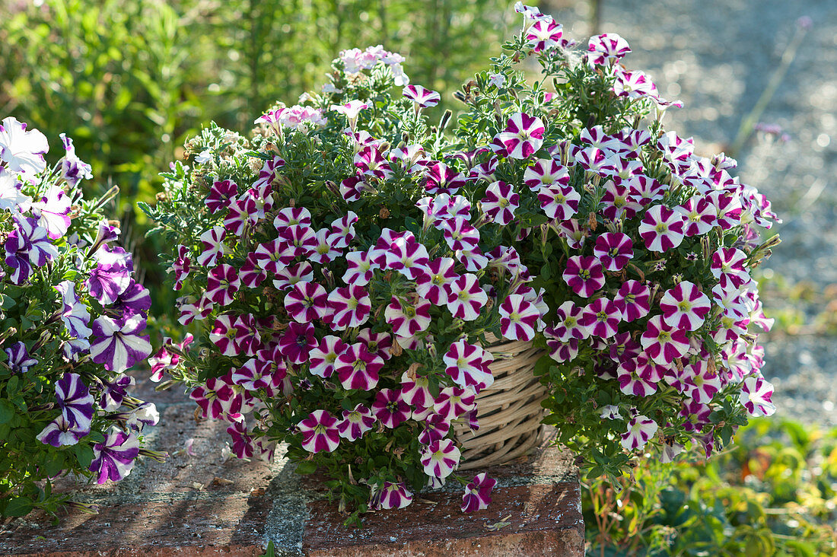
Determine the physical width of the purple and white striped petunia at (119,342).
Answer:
about 5.9 cm
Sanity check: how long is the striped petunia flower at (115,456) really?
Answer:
about 6.4 cm
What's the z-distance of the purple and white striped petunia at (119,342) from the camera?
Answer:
about 118.3 cm
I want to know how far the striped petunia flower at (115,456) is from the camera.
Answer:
about 122.2 cm
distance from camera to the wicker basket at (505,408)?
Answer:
about 128.3 cm
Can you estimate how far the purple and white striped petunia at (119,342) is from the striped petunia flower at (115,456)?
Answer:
about 12.6 cm
